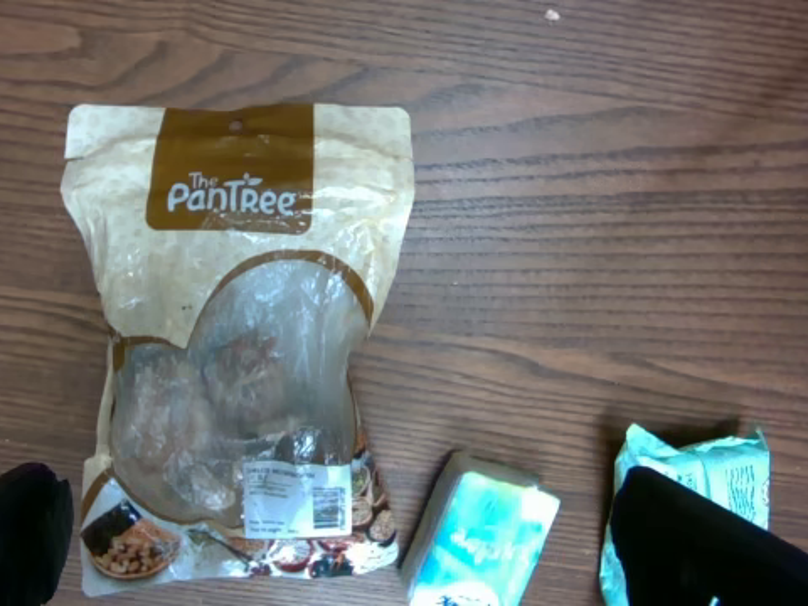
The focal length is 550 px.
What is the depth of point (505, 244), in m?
0.26
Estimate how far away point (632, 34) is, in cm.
25.2
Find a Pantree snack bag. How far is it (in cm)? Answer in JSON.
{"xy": [239, 207], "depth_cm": 22.9}
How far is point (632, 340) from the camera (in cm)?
27.0
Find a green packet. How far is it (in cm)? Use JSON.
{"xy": [489, 512], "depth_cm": 25.3}
